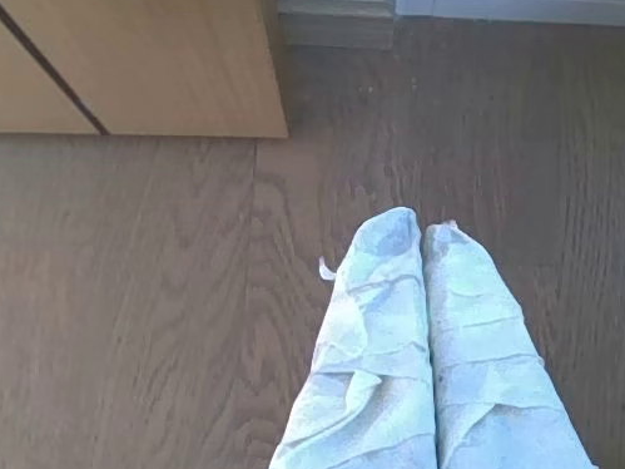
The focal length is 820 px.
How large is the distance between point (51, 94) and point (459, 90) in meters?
0.347

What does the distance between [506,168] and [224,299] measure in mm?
272

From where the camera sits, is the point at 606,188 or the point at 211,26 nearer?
the point at 211,26

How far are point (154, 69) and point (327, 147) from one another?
0.196m

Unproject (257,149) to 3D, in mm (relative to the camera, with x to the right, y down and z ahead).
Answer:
(-49, -75, 730)

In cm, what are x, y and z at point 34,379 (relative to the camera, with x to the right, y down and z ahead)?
(-23.7, 12.3, 69.1)

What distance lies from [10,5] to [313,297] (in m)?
0.333

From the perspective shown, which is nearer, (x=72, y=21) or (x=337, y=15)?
(x=72, y=21)

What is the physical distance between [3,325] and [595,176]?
531mm

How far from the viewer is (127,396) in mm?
688

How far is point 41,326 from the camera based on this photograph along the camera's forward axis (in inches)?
27.58

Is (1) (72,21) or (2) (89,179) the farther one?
(2) (89,179)

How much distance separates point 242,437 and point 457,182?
288 mm

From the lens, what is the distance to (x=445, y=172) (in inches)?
28.35

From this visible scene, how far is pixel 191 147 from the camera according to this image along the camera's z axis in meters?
0.732

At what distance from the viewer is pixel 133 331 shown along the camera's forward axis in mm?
699

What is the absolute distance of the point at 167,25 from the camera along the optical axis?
1.680 feet

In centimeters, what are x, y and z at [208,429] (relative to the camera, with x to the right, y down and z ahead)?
(-8.8, 16.4, 68.1)

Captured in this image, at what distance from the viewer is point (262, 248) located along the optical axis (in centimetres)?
71.2

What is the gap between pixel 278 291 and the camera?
70.4 centimetres

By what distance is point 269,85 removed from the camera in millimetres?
602
